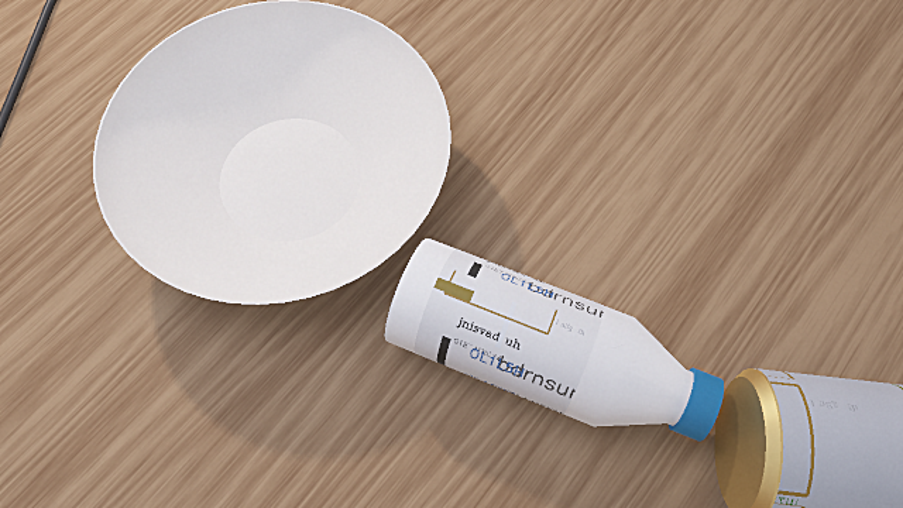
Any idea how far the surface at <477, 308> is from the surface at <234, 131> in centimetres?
18.5
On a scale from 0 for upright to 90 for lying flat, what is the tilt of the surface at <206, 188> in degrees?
59
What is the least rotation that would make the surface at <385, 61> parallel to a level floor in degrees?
44
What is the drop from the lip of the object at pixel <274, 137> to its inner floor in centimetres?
4.1
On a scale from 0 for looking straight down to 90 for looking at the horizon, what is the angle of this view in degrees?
23
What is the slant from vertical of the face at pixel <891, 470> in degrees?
73
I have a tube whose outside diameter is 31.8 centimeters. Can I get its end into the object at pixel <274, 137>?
No.
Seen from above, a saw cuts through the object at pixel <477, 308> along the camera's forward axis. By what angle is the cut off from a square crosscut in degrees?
23
